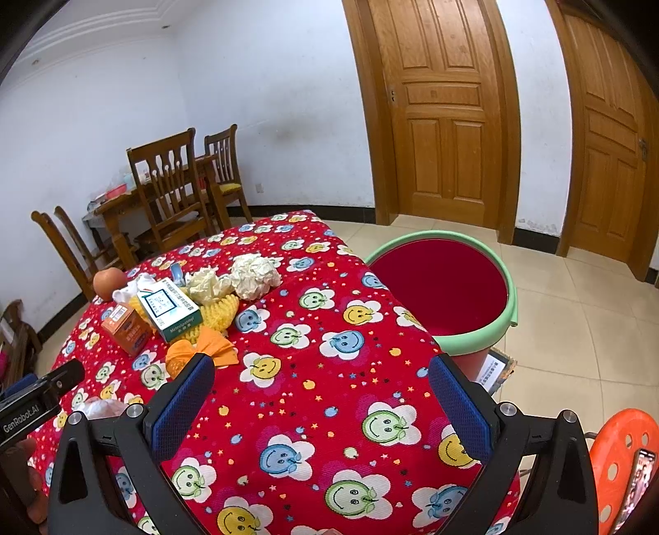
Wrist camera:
in the frame, does the tissue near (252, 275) sit left or right of the bucket near (447, 277)?
left

Look at the tissue. Is the bucket near (447, 277) farther from the camera than that, or closer?
farther

